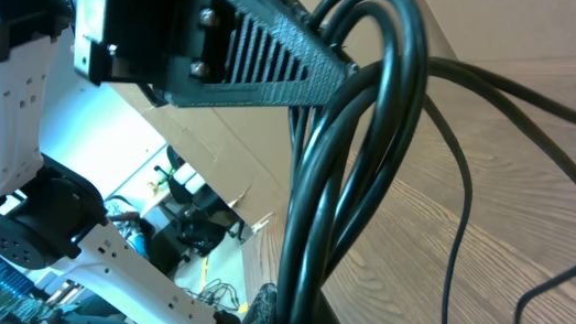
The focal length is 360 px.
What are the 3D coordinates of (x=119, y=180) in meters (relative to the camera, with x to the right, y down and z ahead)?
(-1.767, 0.193, 3.814)

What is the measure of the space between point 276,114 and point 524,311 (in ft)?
2.470

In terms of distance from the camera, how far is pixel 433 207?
60.1 cm

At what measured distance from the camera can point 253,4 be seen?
138 mm

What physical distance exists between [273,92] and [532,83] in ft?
2.372

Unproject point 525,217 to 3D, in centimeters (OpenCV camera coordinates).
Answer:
(31.6, 7.4, 45.8)

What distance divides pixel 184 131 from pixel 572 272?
856mm

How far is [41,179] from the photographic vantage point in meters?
0.385

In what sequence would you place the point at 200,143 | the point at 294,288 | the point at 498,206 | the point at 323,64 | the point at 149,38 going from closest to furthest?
the point at 294,288, the point at 323,64, the point at 149,38, the point at 498,206, the point at 200,143

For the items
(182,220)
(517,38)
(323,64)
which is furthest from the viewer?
(182,220)

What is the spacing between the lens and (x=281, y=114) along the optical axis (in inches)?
39.52

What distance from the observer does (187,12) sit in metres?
0.149

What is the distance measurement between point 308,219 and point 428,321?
449 millimetres

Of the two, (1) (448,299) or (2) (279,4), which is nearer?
(2) (279,4)

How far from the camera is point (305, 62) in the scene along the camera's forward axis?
136 mm

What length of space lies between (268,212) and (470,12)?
72.7cm

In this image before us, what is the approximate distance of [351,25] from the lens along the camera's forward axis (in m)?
0.136

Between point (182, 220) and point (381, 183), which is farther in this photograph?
point (182, 220)

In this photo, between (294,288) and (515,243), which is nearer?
(294,288)

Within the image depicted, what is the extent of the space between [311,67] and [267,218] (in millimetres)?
950

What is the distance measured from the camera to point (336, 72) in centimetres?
13.2

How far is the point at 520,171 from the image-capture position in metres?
0.526

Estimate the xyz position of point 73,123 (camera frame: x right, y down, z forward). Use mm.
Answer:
(-2124, -374, 3622)
